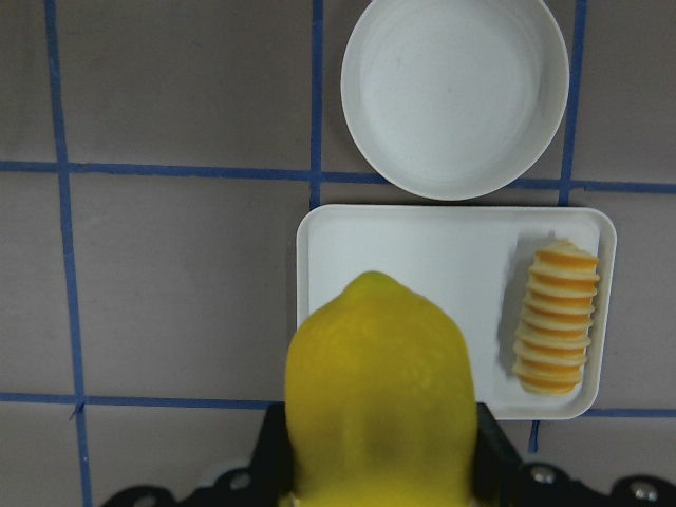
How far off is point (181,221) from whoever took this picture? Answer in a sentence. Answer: The camera is separated from point (181,221) by 47.6 cm.
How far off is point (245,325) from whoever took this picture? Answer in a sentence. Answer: The camera is separated from point (245,325) by 49.7 cm.
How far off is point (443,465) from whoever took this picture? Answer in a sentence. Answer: The camera is separated from point (443,465) by 12.3 cm.
